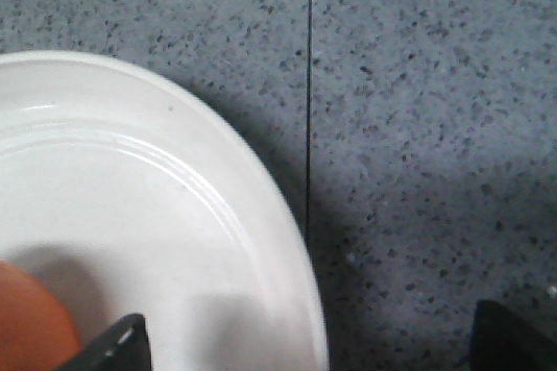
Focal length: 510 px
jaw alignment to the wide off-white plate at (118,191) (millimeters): 63 to the left, 17 up
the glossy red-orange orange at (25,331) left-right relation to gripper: left
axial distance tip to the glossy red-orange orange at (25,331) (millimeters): 15
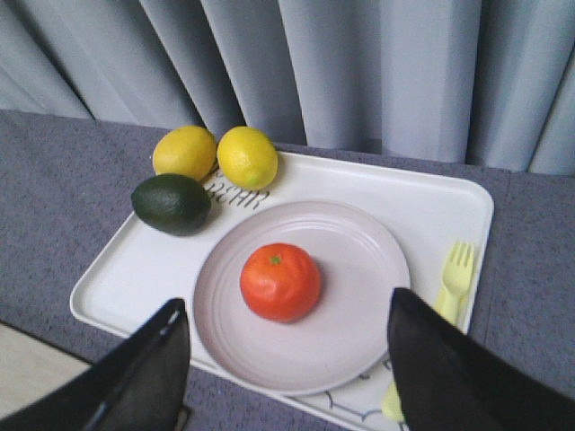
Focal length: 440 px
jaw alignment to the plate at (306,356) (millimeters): 16 to the right, 182 down
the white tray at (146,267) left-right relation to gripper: left
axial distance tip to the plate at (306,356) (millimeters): 209
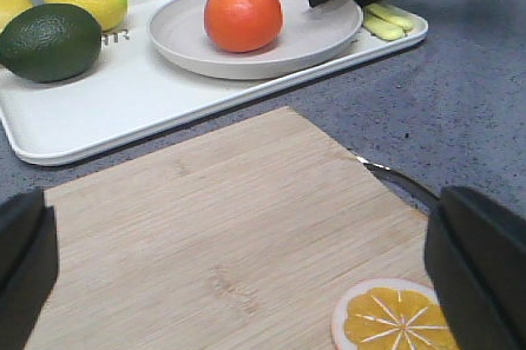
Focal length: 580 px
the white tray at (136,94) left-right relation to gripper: left
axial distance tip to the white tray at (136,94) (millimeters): 344
